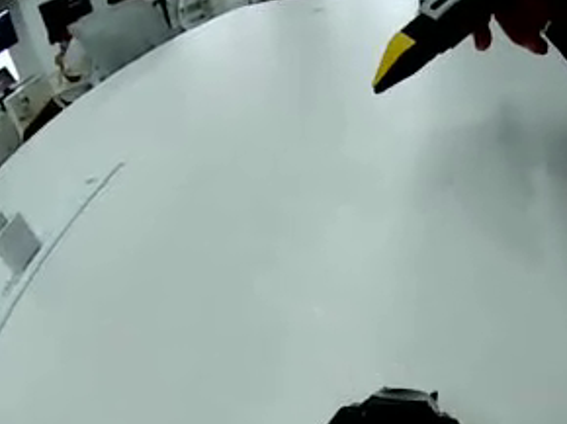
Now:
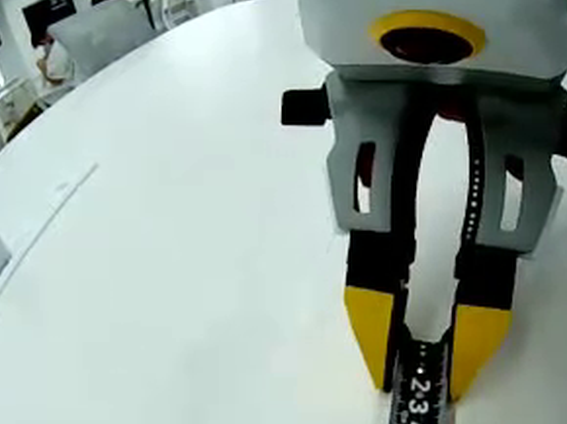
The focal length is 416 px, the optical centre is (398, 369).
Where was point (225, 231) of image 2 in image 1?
[248, 224]
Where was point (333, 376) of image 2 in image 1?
[344, 353]
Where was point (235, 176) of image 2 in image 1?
[257, 173]
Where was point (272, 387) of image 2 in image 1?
[290, 362]
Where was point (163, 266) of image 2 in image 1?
[190, 254]
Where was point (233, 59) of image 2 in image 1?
[252, 58]
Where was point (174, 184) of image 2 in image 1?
[199, 179]
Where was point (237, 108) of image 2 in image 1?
[257, 107]
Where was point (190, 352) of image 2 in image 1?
[216, 331]
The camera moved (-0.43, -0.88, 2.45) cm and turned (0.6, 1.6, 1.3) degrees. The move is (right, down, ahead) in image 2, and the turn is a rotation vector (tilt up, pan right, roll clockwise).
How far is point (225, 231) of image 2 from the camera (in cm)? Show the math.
In image 1: (248, 224)
Lens distortion: too large to triangulate
Estimated depth ≈ 25.3 cm
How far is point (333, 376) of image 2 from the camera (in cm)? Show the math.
In image 1: (344, 353)
Lens distortion: small
Corrected for the turn = (344, 353) rotated by (-0.6, -1.6, -1.3) degrees = (332, 359)
Shift in y = 359 - 376 = -17 px
Pixels from centre = 359 - 369 = -10 px
Depth = (focal length * move down - pixels from centre * move ahead) / shift = (416 * (-0.88) - (-10) * 2.45) / (-17) = (-366.08 - (-24.5)) / (-17) = -341.58 / (-17) = 20.1 cm
